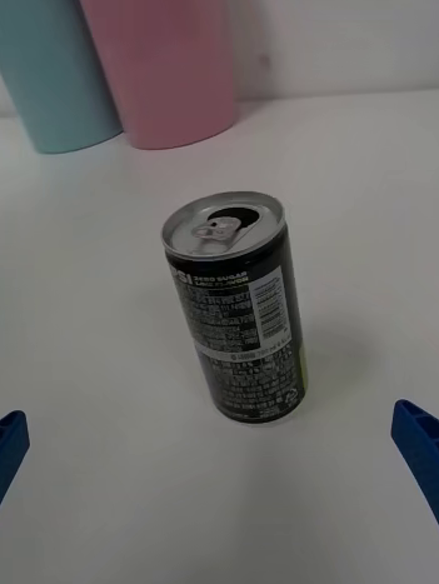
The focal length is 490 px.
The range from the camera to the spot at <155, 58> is 51.8 centimetres.
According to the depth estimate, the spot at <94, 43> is 54.3 centimetres from the camera.
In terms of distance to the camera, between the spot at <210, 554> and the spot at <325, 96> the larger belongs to the spot at <325, 96>.
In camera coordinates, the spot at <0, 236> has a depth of 47.8 centimetres.
